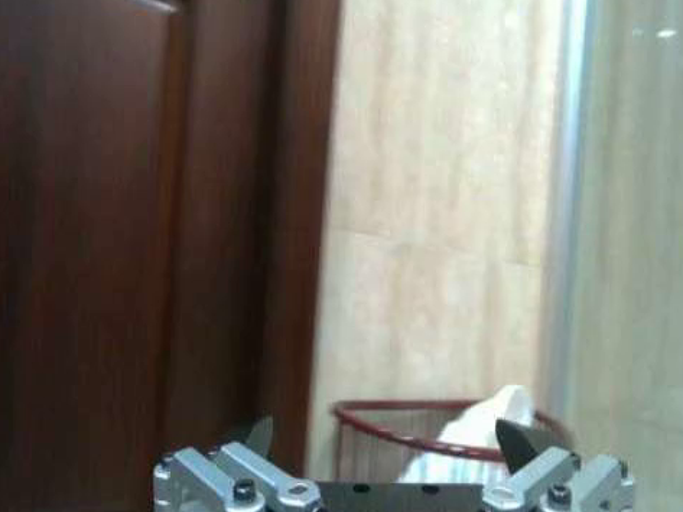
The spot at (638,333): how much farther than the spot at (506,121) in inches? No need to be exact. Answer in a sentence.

It's 5 in farther away.

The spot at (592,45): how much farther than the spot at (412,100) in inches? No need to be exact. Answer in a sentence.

It's 5 in farther away.

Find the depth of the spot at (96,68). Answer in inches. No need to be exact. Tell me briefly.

About 27 in.

